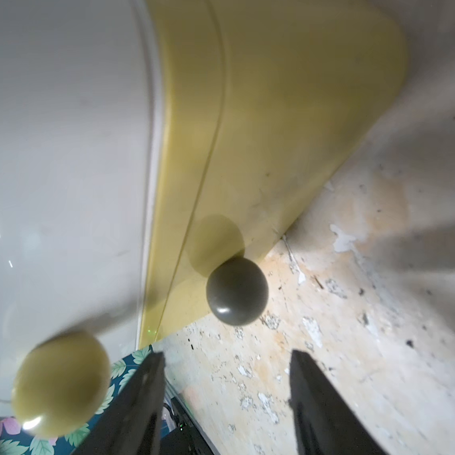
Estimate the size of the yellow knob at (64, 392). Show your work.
Physical size: about 2.8 cm
Endpoints: (40, 344), (81, 425)
Size in pixels = sqrt((81 - 40)^2 + (425 - 344)^2) = 91 px
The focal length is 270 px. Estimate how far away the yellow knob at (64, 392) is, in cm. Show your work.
Depth = focal length * physical size / size in pixels = 270 * 2.8 / 91 = 8.3 cm
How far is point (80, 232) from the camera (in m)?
0.056
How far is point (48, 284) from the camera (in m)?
0.064
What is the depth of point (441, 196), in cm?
7.8
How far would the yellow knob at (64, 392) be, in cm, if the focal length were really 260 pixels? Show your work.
Depth = focal length * physical size / size in pixels = 260 * 2.8 / 91 = 8.0 cm
